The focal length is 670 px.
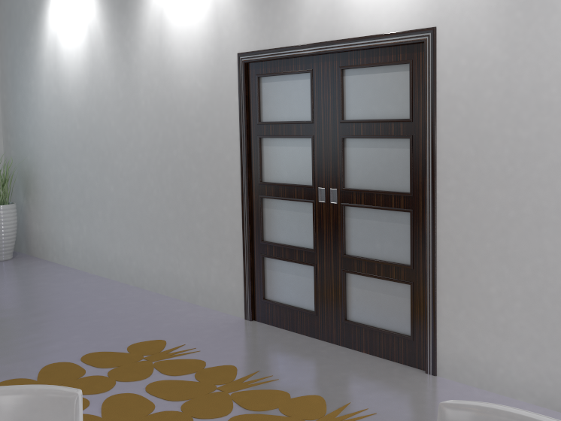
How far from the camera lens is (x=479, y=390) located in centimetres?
378

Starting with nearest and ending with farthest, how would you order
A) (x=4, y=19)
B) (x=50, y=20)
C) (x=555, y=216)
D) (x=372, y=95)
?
1. (x=555, y=216)
2. (x=372, y=95)
3. (x=50, y=20)
4. (x=4, y=19)

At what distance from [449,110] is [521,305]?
3.75ft

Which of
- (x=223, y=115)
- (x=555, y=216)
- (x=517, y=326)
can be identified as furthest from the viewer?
(x=223, y=115)

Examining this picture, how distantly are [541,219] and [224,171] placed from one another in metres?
2.61

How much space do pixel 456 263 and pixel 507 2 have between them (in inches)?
57.7

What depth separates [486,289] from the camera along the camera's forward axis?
3.71 m

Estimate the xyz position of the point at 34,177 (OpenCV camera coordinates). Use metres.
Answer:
(-2.85, -0.39, 7.83)

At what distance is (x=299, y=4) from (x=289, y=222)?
60.6 inches

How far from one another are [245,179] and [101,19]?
8.29 feet

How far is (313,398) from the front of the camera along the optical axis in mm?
3740

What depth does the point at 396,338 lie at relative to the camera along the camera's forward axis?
423 cm

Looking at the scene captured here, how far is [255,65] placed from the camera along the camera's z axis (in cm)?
492

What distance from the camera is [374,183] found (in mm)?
4247

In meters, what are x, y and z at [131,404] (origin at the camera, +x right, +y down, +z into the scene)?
(-0.82, 1.06, 3.75)

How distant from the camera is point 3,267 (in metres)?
7.50

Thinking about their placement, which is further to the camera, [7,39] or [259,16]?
[7,39]

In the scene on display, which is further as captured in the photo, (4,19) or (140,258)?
(4,19)

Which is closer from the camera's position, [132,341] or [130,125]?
[132,341]

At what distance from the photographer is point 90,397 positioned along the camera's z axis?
3.87 m

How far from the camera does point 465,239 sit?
12.4 feet

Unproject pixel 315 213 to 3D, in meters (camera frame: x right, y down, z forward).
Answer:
(0.24, 0.02, 4.63)

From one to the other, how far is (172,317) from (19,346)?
1.14 m
